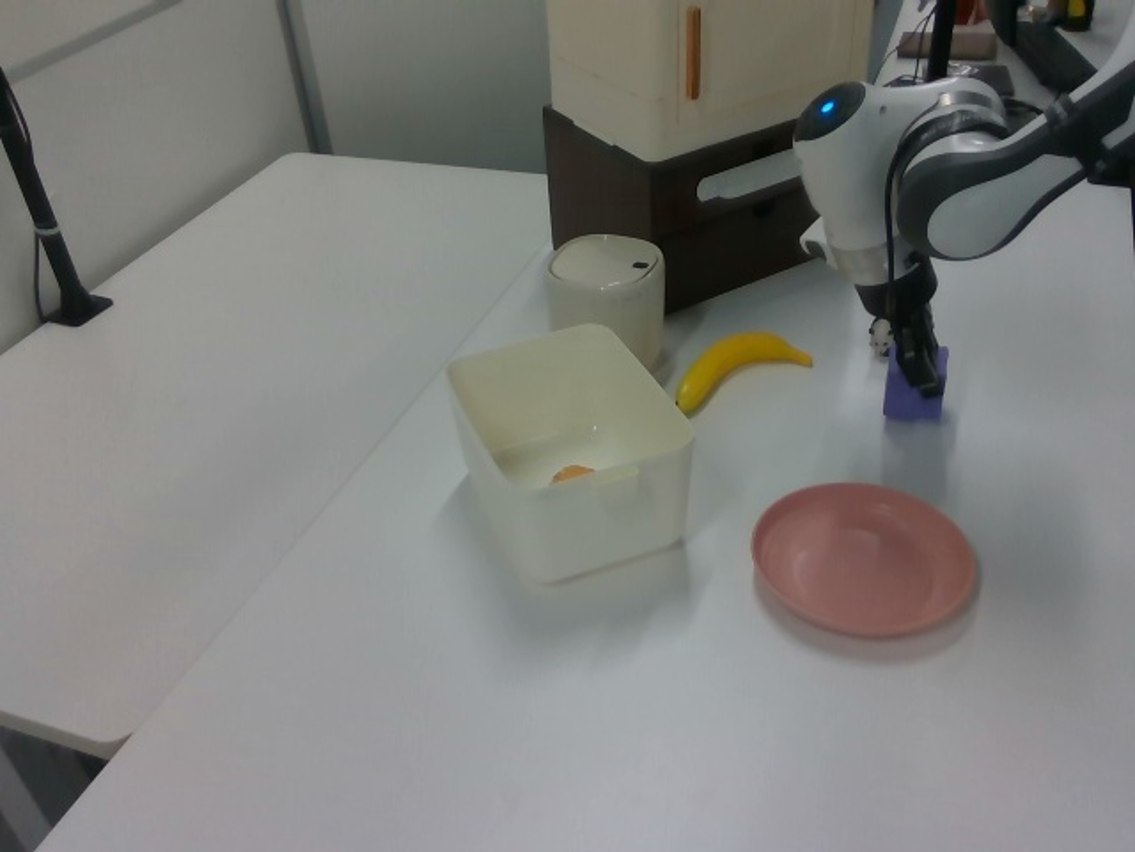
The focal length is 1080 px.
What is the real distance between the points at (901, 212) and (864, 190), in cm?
6.8
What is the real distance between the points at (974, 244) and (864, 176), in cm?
12.1
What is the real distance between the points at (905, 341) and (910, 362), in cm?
2.3
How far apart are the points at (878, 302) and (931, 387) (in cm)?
12.9
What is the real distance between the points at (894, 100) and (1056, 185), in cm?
15.7
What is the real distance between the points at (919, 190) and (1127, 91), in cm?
15.9
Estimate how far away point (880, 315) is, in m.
1.067
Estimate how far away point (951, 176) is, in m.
0.853
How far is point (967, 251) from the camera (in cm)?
88.1
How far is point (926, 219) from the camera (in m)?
0.873
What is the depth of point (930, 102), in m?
0.918
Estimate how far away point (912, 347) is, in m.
1.063
